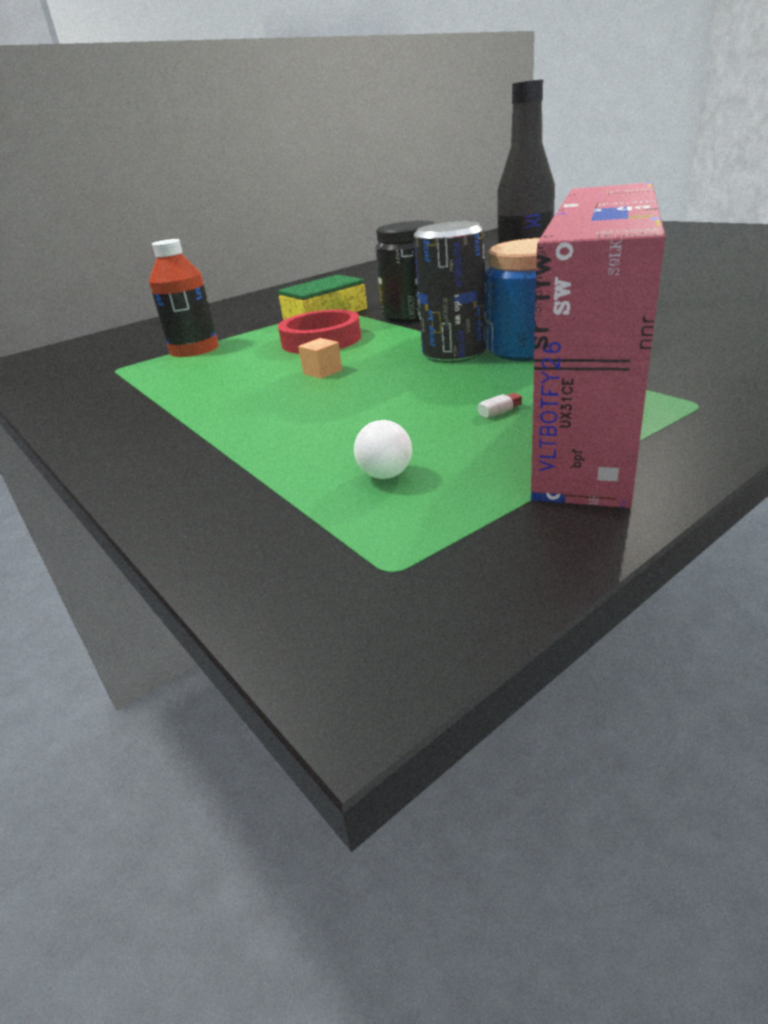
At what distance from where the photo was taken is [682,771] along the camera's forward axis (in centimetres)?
95.6

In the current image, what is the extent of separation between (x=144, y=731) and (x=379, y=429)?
95.6 cm

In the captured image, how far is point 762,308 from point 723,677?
69.6 centimetres

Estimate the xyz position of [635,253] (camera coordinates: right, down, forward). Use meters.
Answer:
(0.121, -0.124, 0.299)

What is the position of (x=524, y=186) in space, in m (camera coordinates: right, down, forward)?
(0.143, -0.332, 0.634)

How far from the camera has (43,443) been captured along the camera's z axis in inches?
21.91

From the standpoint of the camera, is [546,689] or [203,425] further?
[546,689]

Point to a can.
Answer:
(451,290)

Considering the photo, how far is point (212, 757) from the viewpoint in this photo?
1.068 meters

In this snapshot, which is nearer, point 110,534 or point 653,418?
point 110,534

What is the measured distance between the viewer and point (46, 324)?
0.880 metres

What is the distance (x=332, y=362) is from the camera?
628mm

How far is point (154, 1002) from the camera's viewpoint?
0.769 meters

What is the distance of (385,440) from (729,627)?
1.069 meters

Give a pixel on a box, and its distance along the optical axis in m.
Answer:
(594, 343), 0.327 m

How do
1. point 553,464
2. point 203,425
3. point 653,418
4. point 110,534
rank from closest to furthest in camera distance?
1. point 553,464
2. point 110,534
3. point 653,418
4. point 203,425

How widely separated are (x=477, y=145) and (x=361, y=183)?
0.305m

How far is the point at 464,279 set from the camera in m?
0.579

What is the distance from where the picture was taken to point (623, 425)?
345mm
